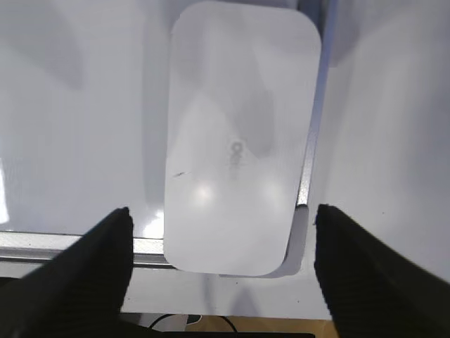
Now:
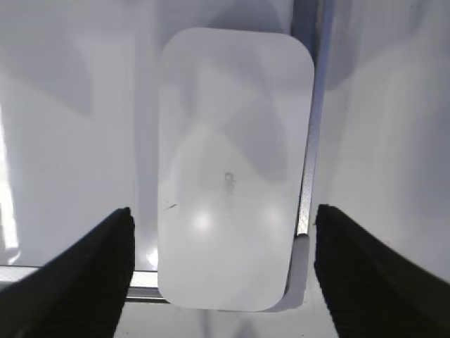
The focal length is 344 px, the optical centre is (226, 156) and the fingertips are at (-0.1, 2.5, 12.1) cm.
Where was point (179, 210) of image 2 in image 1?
[185, 180]
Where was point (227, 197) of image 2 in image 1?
[231, 168]
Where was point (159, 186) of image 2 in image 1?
[167, 153]
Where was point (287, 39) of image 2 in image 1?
[296, 15]
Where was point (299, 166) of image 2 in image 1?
[303, 140]
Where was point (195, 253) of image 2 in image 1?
[200, 221]
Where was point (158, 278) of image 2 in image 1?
[164, 245]
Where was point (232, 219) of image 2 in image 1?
[236, 190]
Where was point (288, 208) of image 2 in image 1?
[290, 181]
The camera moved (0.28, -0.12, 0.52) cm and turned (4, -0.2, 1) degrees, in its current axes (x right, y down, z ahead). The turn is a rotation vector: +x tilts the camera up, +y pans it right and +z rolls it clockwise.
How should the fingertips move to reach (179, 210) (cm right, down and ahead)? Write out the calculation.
Match in image 1: (185, 180)
Lens distortion: small
With the camera's turn undone = (185, 180) rotated by (-4, 0.2, -1) degrees = (187, 205)
Shift in x = 187 - 179 = 8 px, too small to triangulate
Depth by eye ~ 14.7 cm
Right of the camera = (x - centre x) * depth / focal length = (179 - 226) * 14.7 / 344 = -2.0 cm
Down from the camera = (y - centre y) * depth / focal length = (210 - 156) * 14.7 / 344 = 2.3 cm
Offset = (right, down, depth) - fingertips = (-2.0, 2.3, 14.7) - (-0.1, 2.5, 12.1) = (-1.9, -0.2, 2.6) cm
Between the fingers? no
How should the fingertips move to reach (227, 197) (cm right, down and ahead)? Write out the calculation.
Match in image 1: (231, 168)
Lens distortion: small
With the camera's turn undone = (231, 168) rotated by (-4, 0.2, -1) degrees = (233, 192)
Shift in x = 233 - 227 = 6 px, too small to triangulate
Depth by eye ~ 14.5 cm
Right of the camera = (x - centre x) * depth / focal length = (227 - 226) * 14.5 / 344 = 0.0 cm
Down from the camera = (y - centre y) * depth / focal length = (197 - 156) * 14.5 / 344 = 1.7 cm
Offset = (right, down, depth) - fingertips = (0.0, 1.7, 14.5) - (-0.1, 2.5, 12.1) = (0.1, -0.8, 2.4) cm
Between the fingers? no
